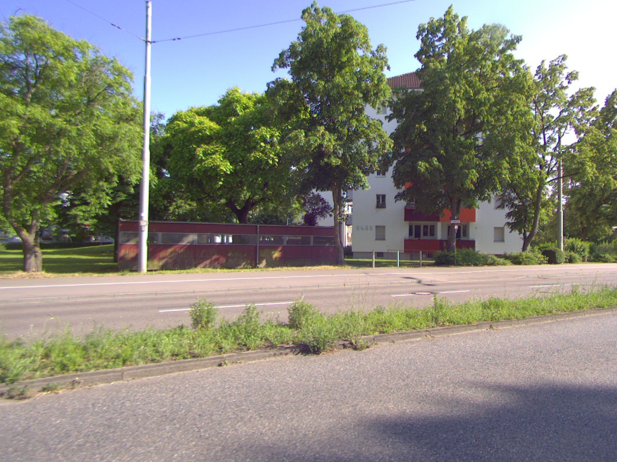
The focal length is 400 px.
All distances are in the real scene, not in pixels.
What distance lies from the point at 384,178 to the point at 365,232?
4.80 meters

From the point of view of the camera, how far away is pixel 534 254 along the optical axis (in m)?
26.0

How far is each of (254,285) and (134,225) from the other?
30.8 feet

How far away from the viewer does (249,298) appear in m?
9.54

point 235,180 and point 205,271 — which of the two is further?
point 235,180

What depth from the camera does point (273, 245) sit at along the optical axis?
21.8m

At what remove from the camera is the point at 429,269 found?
18662mm

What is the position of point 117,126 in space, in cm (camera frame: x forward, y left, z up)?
(1428, 644, 343)

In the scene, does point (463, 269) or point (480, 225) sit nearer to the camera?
point (463, 269)

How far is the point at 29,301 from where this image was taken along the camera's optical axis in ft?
30.0

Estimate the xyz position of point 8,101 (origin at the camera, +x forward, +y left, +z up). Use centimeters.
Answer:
(1309, 907, 380)

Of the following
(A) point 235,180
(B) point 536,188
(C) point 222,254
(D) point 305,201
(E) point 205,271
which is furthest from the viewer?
(D) point 305,201

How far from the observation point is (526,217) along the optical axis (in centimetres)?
2683

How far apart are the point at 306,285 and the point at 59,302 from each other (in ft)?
20.6

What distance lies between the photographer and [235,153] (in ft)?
84.9

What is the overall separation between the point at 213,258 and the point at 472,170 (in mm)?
13674

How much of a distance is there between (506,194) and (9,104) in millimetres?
27089

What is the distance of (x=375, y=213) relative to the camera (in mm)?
34704

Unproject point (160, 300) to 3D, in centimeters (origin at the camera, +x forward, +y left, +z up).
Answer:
(902, 319, -145)

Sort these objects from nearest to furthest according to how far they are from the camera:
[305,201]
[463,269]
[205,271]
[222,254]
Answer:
[205,271], [463,269], [222,254], [305,201]

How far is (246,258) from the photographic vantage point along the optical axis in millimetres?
21115

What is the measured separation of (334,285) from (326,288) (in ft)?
2.87

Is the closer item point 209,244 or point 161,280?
point 161,280
